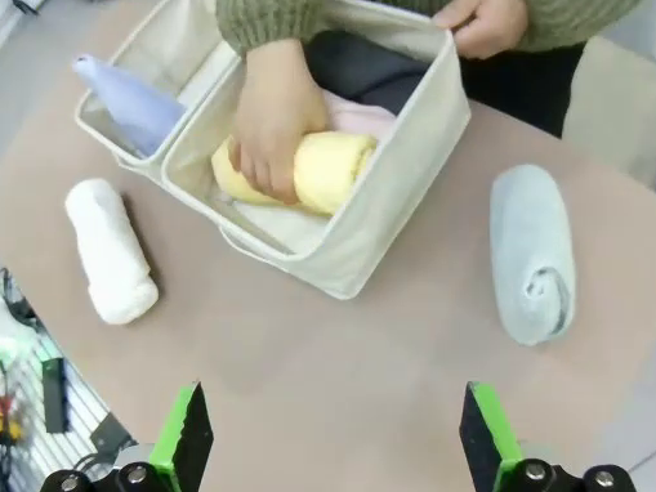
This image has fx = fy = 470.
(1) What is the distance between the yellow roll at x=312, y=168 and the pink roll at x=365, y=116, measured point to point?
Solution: 8.7 centimeters
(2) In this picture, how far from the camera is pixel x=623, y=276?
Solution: 42.5 centimeters
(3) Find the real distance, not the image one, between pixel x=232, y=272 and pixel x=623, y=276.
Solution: 45.4 centimeters
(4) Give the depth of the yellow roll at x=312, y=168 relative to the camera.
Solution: 46.0 centimeters
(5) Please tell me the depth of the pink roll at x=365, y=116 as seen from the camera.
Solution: 48.8 centimeters
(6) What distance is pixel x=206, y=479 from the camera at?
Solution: 49.8 centimeters
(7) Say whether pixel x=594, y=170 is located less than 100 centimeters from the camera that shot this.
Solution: yes
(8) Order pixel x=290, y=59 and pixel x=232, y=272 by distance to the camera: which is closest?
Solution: pixel x=290, y=59
